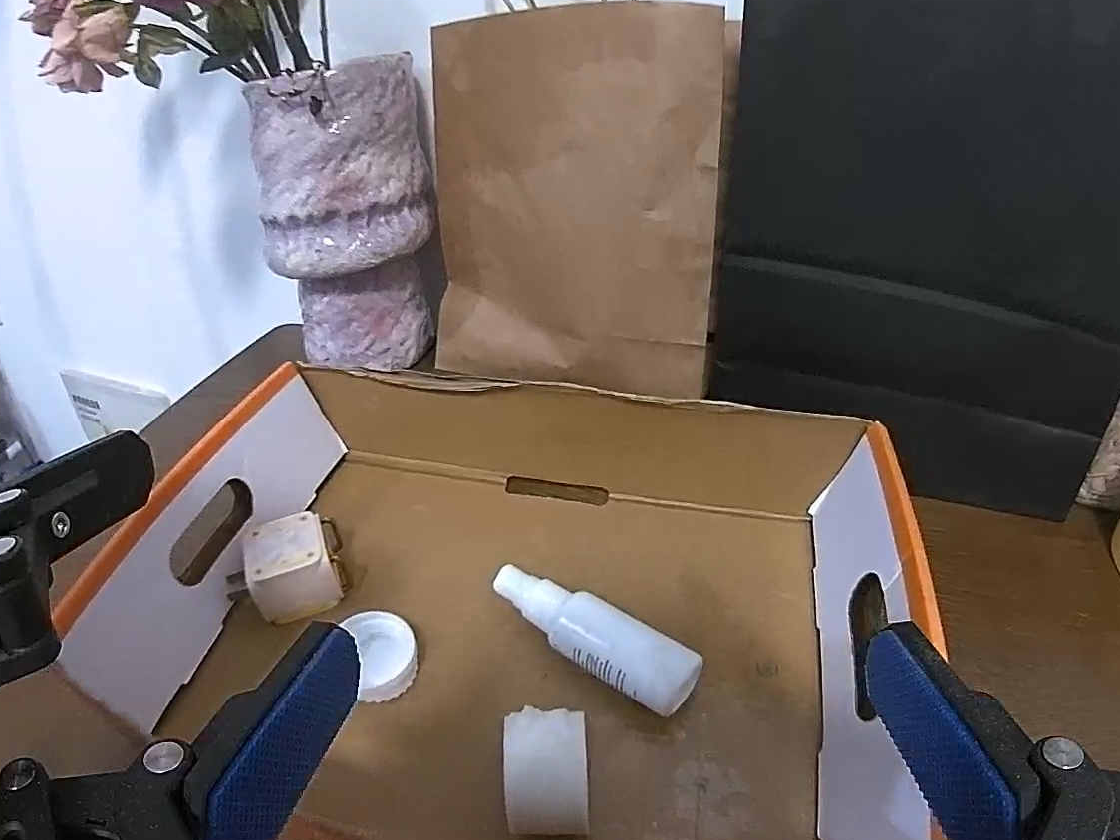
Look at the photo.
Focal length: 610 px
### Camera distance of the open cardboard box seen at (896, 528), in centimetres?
~22.8 centimetres

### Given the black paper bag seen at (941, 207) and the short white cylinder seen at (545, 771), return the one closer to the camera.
The short white cylinder

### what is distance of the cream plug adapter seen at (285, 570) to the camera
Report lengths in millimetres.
~245 millimetres

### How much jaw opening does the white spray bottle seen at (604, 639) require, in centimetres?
~2.8 centimetres

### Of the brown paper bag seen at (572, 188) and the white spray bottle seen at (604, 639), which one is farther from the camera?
The brown paper bag

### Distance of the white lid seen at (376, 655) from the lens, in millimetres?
~233 millimetres

